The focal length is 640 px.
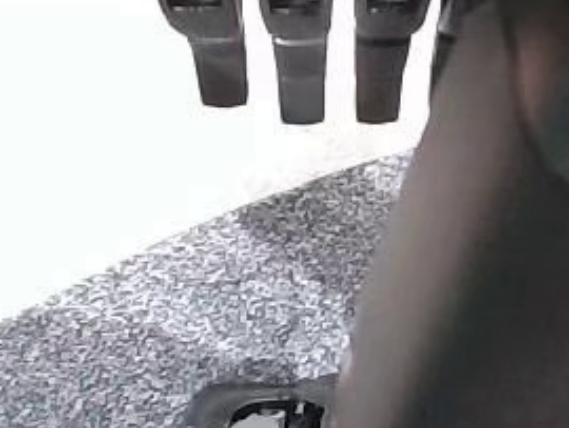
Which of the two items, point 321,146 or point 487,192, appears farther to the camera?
point 321,146

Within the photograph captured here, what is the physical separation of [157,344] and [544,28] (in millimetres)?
452

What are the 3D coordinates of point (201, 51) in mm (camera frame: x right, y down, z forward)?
(-23, -46, 180)

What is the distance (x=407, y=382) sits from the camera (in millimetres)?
63

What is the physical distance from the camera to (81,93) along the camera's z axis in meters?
0.51

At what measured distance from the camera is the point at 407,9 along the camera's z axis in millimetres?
139

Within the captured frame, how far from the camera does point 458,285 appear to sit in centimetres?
5.4

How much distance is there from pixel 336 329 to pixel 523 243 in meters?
0.43

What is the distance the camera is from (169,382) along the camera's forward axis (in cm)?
47.1

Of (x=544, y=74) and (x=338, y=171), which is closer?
(x=544, y=74)

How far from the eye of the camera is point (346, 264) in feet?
1.56

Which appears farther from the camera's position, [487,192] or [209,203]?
[209,203]

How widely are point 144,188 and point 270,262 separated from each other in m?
0.11

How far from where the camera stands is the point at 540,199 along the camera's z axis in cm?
4.6

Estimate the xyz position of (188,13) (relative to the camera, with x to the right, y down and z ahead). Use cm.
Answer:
(-2.2, -4.6, 14.5)

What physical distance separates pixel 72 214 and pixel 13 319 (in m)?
0.08

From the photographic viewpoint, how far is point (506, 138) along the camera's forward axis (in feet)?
0.15

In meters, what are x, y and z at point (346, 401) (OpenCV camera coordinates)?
(0.008, 0.023, 0.081)

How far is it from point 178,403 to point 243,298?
0.270 ft

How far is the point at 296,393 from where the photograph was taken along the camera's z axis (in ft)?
1.44

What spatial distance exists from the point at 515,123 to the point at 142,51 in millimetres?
495
